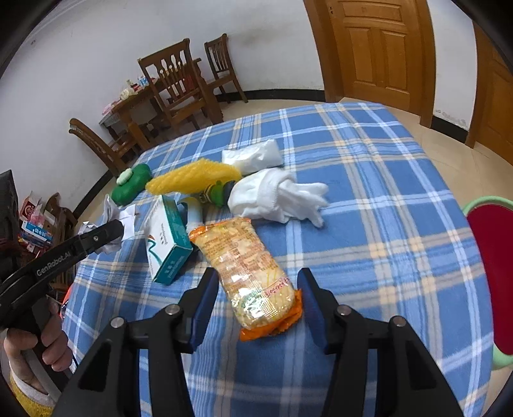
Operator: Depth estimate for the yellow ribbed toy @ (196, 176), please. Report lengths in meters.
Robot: approximately 0.176 meters
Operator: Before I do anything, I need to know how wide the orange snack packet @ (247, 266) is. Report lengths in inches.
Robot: approximately 1.4 inches
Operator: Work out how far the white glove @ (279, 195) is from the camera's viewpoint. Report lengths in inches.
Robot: approximately 6.0 inches
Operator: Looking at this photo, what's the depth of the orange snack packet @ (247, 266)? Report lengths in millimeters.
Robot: approximately 117 millimeters
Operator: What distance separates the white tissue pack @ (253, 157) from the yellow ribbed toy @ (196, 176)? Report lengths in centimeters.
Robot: approximately 7.0 centimeters
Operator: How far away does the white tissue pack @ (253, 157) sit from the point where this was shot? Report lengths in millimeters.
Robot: approximately 211 millimeters
